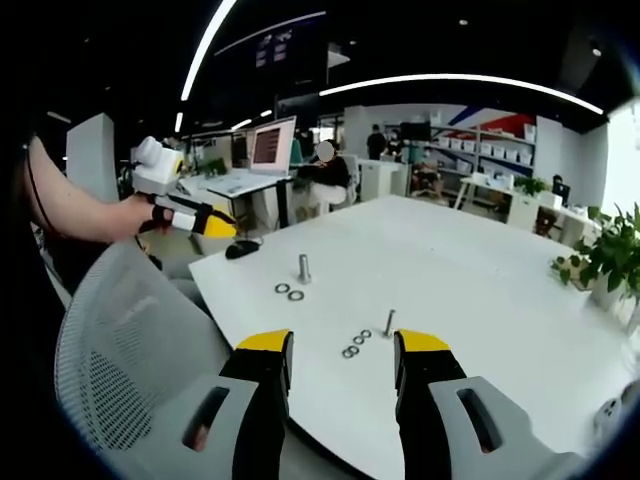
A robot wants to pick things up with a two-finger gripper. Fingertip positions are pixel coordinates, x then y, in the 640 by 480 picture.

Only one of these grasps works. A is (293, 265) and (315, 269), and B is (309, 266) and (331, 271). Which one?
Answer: A

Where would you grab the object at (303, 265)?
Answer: [[291, 267], [316, 267]]

